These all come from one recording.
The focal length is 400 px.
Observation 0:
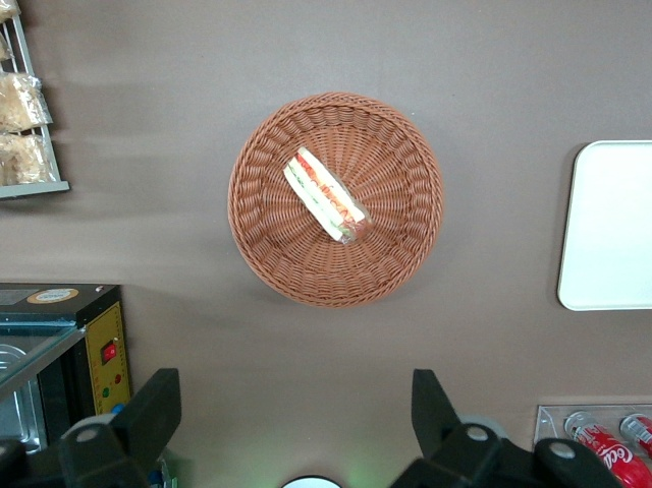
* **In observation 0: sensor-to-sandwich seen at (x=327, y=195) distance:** 49.7 cm
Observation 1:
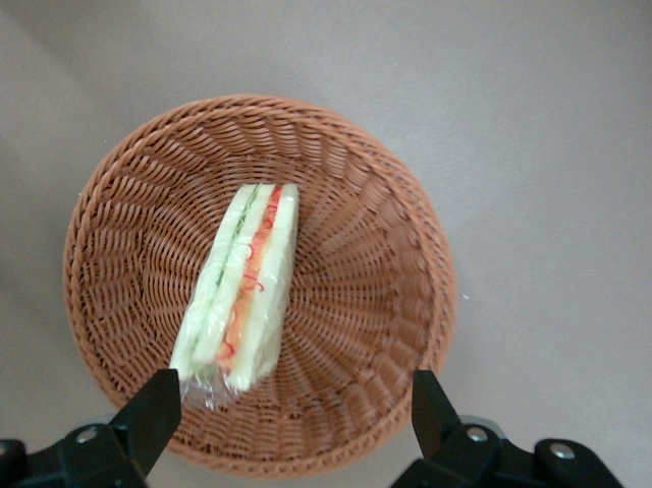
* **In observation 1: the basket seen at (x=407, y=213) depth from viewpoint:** 26.5 cm
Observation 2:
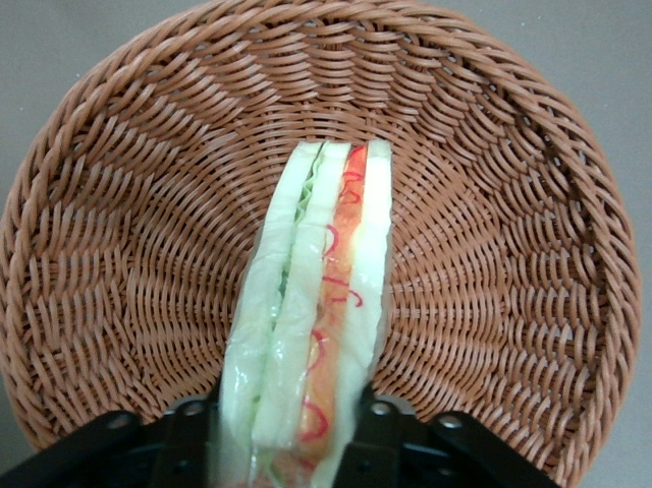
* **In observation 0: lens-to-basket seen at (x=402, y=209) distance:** 58.3 cm
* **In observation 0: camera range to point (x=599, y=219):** 60.5 cm
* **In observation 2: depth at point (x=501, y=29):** 21.4 cm
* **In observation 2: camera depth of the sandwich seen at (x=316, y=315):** 13.3 cm
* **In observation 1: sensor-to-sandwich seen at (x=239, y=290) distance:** 24.7 cm
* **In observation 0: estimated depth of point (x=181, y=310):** 62.6 cm
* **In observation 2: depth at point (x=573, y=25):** 21.4 cm
